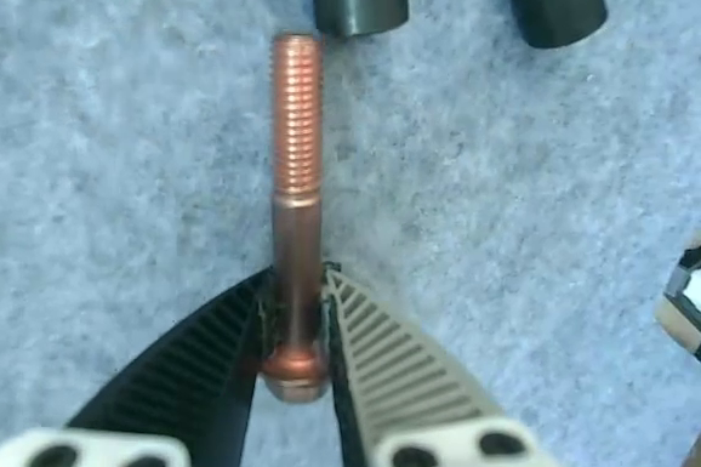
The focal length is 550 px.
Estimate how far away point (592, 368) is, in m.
0.198
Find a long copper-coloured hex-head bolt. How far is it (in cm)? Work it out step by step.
Location: (295, 369)
Edges: (295, 34), (295, 400)
Size in pixels = 400 − 34 = 366 px
True size ≈ 7.5 cm
Distance from the camera = focal length × true size / size in pixels = 550 × 7.5 / 366 = 11.3 cm
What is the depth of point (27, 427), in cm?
12.7
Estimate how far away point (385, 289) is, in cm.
14.6
